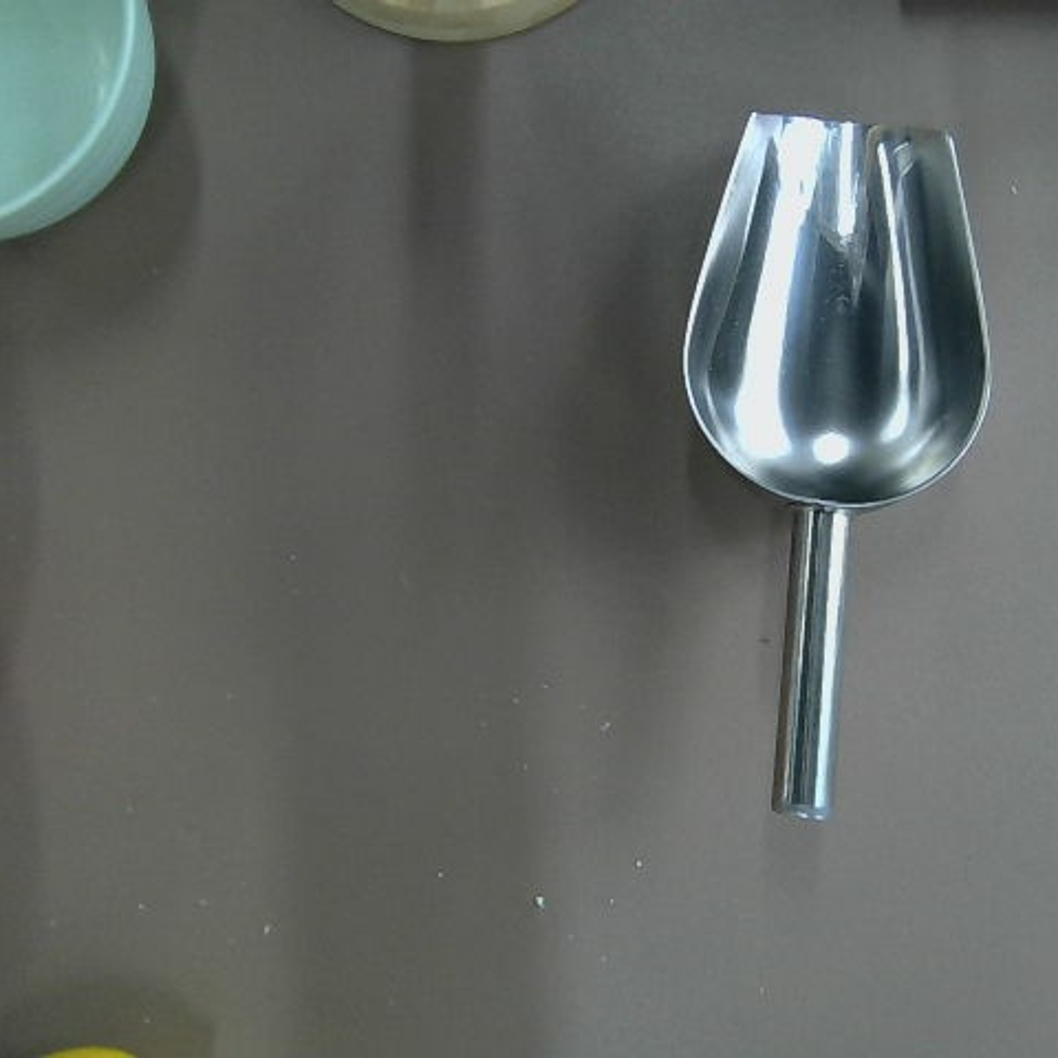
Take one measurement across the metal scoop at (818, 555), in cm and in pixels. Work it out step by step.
Physical span ~ 23.3 cm
Edge pixels: (793, 814), (860, 123)
Span in the image = sqrt((860 - 793)**2 + (814 - 123)**2) = 694 px
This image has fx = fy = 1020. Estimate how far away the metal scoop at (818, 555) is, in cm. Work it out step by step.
Distance from the camera = focal length * physical span / span in the image = 1020 * 23.3 / 694 = 34.2 cm
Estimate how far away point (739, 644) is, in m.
0.359
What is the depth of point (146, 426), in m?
0.366
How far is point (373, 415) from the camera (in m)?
0.365
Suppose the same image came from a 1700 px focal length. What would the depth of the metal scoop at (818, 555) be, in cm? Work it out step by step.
Distance from the camera = focal length * physical span / span in the image = 1700 * 23.3 / 694 = 57.1 cm
